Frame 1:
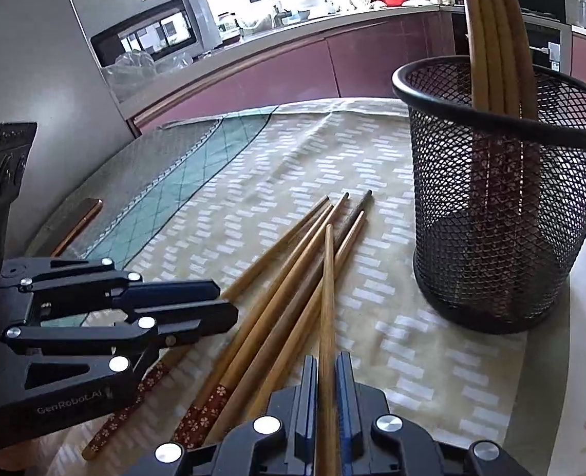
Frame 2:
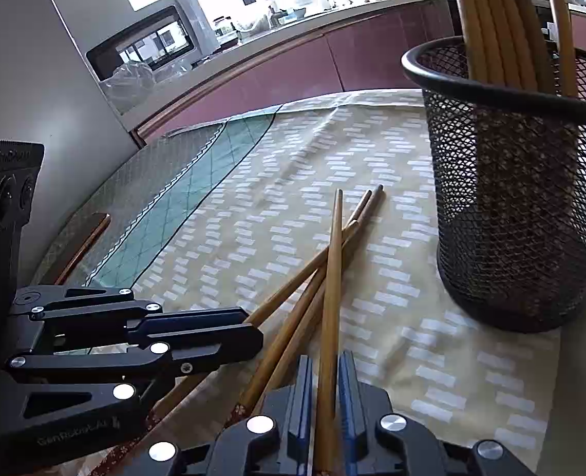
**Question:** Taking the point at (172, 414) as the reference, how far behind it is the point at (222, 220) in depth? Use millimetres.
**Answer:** 105 mm, approximately.

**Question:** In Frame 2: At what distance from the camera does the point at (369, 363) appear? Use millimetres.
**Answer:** About 117 mm.

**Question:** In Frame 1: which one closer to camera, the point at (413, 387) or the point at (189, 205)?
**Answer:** The point at (413, 387) is closest.

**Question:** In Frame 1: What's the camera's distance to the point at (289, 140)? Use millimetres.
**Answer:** 298 mm or so.

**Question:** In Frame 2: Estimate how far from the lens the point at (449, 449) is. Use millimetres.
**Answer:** I'd estimate 60 mm.

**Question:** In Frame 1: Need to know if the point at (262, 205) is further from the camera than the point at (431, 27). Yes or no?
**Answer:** No

